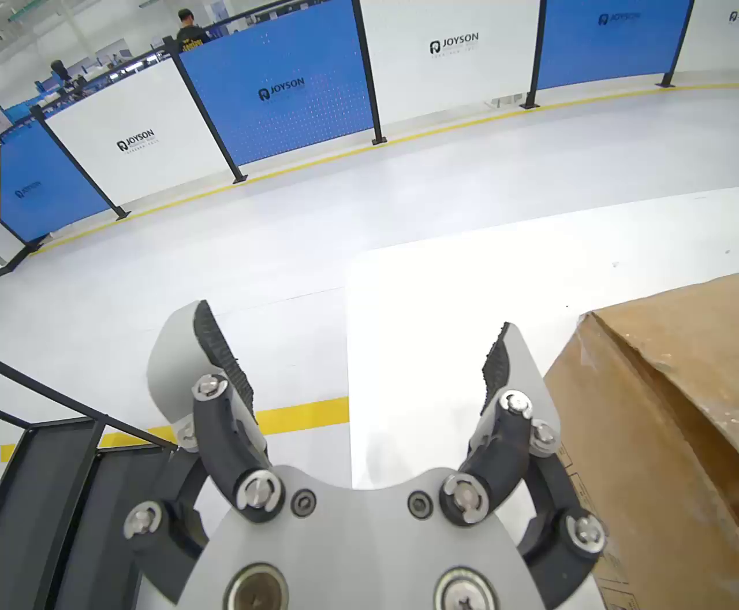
viewer distance to the point at column 460, row 87 - 7.6 feet
the point at column 504, row 108 camera distance - 8.1 feet
the point at column 219, row 179 to the point at column 527, row 190 straight line - 8.9 feet
the point at column 274, row 320/the point at column 309, row 147 farther from lens - The point at column 309, row 147
measured depth of the point at column 219, row 179 - 8.9 feet
the point at column 85, row 231 depth value - 8.9 feet
distance from camera to the point at column 527, row 190 - 5.3 feet
